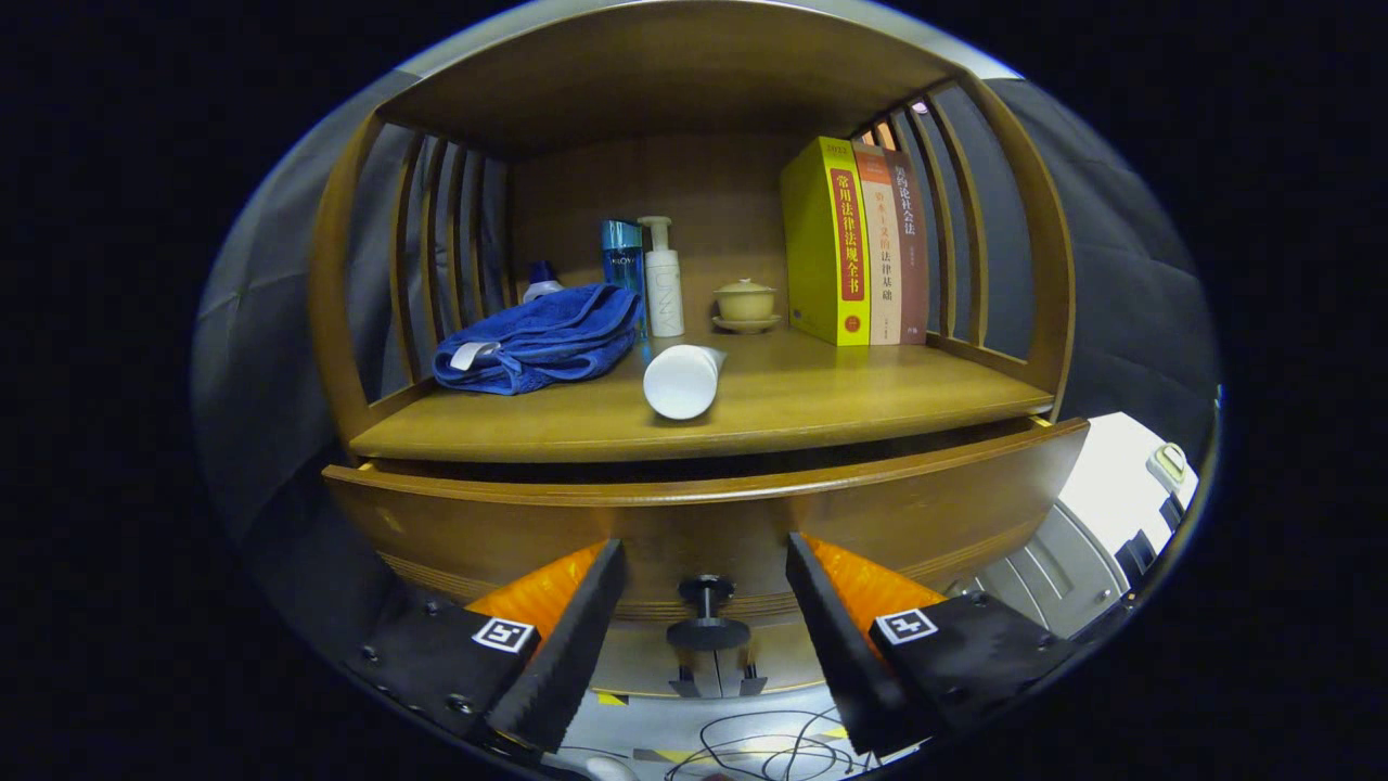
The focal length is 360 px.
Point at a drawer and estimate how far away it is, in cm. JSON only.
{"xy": [543, 521], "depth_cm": 13.6}
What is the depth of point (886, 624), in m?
0.064
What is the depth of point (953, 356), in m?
0.313
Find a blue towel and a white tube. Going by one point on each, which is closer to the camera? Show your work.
Blue towel: pixel (543, 337), depth ≈ 27.7 cm
White tube: pixel (680, 380), depth ≈ 18.6 cm
Compare the depths: 18.6 < 27.7
Closer: white tube
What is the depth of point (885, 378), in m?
0.253
